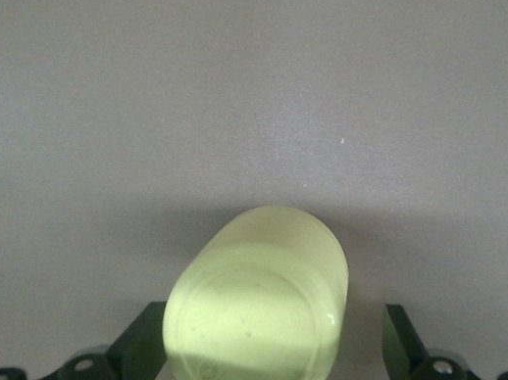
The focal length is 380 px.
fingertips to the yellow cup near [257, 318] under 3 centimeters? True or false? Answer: False.
